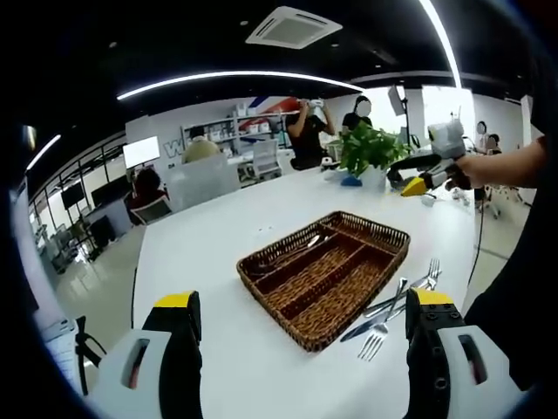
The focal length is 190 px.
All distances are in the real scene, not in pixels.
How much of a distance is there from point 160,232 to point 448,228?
1.173 m

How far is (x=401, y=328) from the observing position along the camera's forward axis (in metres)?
0.230

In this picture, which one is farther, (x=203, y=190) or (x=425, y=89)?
(x=425, y=89)

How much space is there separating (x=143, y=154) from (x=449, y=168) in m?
3.343

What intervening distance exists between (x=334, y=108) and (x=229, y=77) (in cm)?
385.7

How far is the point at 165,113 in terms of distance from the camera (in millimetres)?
3561

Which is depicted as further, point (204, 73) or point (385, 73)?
point (385, 73)

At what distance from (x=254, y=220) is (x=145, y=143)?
2.836m

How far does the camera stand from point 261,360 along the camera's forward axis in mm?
214

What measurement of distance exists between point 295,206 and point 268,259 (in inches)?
14.41

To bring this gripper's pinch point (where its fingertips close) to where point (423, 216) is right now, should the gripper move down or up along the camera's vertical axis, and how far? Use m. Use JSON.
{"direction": "up", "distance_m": 0.044}

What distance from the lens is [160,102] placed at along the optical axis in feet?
10.714

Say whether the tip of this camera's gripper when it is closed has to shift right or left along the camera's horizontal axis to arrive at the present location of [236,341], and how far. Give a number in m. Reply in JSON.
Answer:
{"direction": "left", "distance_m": 0.098}

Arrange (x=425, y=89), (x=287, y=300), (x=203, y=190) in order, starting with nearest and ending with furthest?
(x=287, y=300)
(x=203, y=190)
(x=425, y=89)

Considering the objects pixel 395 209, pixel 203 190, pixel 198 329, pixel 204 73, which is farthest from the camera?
pixel 204 73

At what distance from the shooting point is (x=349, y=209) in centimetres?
67.8

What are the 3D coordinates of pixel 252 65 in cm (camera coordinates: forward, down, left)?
(316.5, -347.5, 101.3)

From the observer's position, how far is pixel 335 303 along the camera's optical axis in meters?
0.314

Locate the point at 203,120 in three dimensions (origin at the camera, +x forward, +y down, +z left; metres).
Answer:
(4.250, -2.664, 2.613)

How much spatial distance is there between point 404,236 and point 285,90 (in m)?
6.131

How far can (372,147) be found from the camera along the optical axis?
727 mm

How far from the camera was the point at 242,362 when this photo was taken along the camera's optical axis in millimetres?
209

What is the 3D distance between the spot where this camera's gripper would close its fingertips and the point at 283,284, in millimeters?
271

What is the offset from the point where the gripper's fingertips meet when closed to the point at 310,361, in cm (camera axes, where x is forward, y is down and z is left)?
(8.5, 16.8, -2.5)

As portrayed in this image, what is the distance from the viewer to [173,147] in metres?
4.007

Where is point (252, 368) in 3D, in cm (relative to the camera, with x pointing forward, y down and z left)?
(20.0, 23.1, 6.5)
